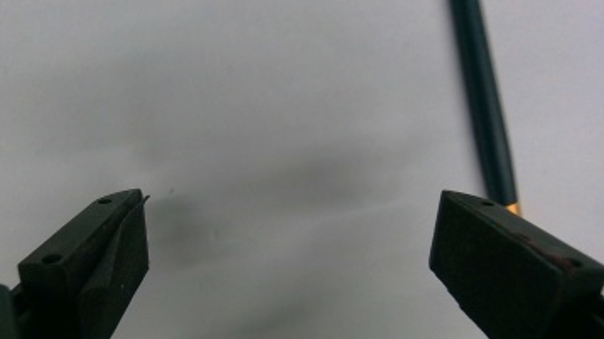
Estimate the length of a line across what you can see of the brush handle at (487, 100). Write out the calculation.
True size ≈ 1.0 cm
Edge pixels: (468, 104), (498, 98)
Size in pixels = √((498 - 468)² + (104 - 98)²) = 31 px
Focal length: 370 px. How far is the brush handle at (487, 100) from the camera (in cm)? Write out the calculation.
Distance = focal length · true size / size in pixels = 370 · 1.0 / 31 = 11.9 cm
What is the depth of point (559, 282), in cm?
6.1
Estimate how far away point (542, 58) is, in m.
0.116
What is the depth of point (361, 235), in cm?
12.8
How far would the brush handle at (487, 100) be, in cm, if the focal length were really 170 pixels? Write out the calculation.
Distance = focal length · true size / size in pixels = 170 · 1.0 / 31 = 5.5 cm
